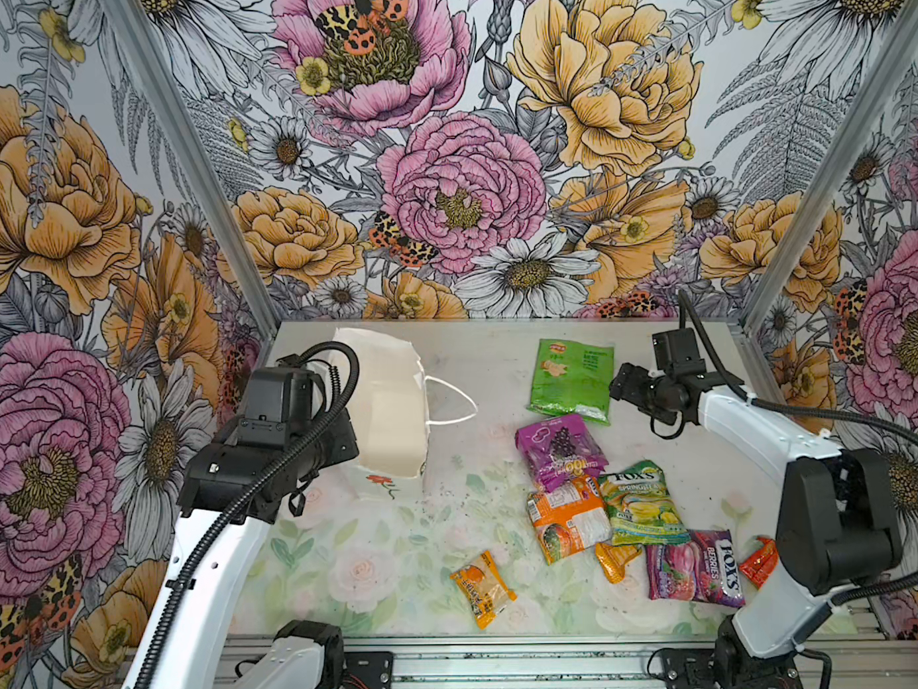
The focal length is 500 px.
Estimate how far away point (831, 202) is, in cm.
99.1
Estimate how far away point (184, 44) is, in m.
0.801
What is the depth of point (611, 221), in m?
1.063
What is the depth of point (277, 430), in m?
0.499
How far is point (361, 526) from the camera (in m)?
0.902
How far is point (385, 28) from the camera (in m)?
0.794
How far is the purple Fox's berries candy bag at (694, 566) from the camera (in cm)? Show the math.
True size ~ 10.8 cm
Endpoints: (694, 532), (694, 600)
Apparent size = 600 - 532 = 68 px
Depth = focal length * true size / apparent size = 500 * 10.8 / 68 = 79.4 cm
